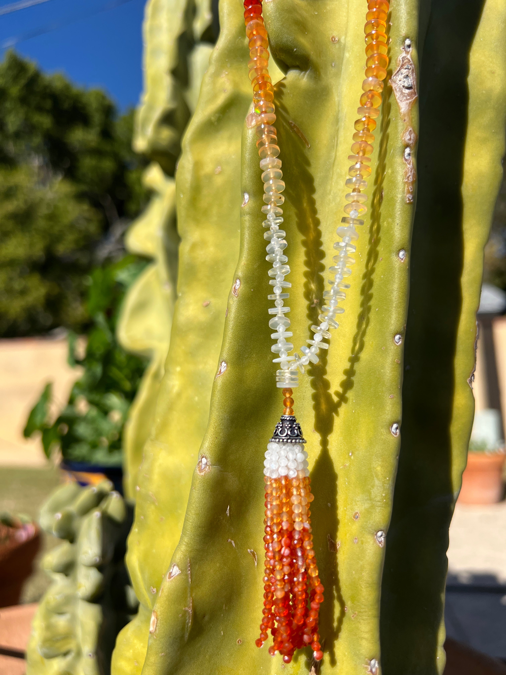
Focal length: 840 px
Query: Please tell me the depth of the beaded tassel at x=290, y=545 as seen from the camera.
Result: 26.1 cm
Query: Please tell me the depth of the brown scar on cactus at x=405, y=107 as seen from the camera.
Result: 26.2 cm
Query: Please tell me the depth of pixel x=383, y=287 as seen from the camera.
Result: 26.4 cm
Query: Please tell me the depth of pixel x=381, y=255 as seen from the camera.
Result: 26.7 cm
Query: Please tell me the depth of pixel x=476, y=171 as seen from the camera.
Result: 28.9 cm
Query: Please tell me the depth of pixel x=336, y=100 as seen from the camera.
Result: 28.5 cm
